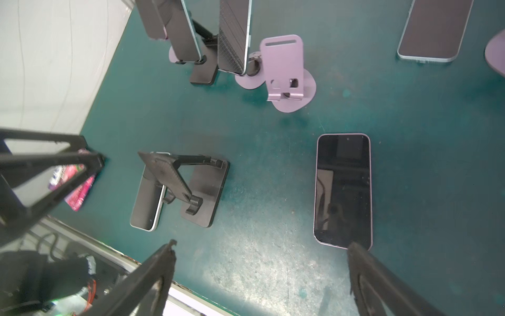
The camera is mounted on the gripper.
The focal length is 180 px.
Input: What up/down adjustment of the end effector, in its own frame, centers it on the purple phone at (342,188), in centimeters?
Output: 6.6 centimeters down
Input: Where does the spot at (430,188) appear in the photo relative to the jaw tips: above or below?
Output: above
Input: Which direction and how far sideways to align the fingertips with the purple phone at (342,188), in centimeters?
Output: 11.5 centimeters to the right
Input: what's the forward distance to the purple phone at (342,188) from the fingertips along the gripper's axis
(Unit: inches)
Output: 5.4 inches
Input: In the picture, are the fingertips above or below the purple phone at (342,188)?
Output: below
